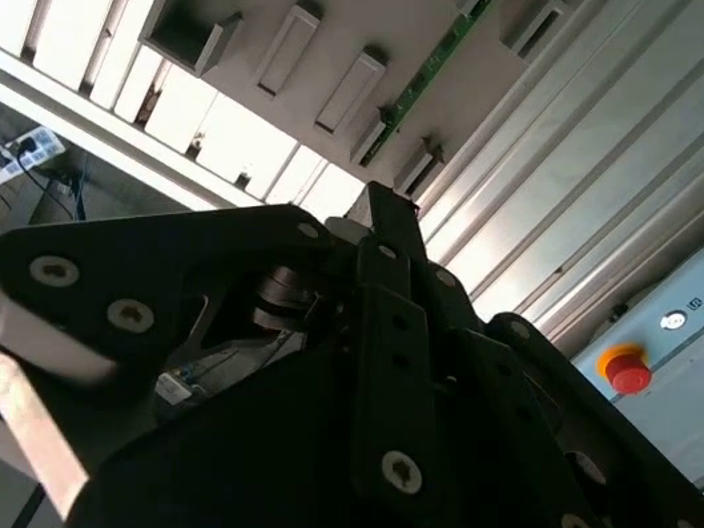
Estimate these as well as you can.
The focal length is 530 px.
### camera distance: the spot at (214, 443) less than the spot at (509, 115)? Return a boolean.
true

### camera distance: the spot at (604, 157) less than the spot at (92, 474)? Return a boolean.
false

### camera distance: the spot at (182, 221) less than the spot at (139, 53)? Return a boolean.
true

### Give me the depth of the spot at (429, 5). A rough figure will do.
30 cm

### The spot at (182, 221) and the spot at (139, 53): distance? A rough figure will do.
28 cm

